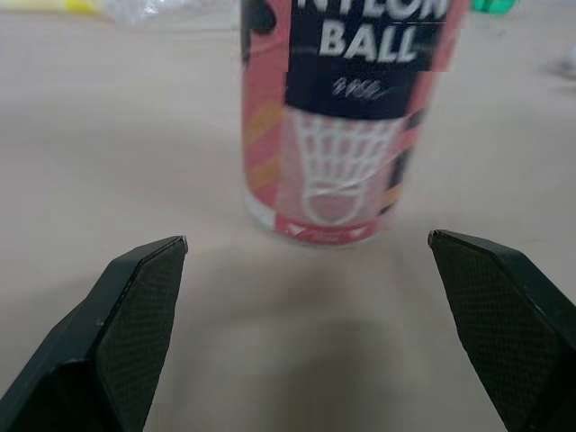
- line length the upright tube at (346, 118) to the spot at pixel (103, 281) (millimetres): 76
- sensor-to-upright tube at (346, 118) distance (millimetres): 104
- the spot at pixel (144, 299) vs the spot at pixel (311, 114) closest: spot at pixel (144, 299)
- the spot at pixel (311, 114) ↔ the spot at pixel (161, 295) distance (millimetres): 65
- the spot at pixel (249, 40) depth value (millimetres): 108
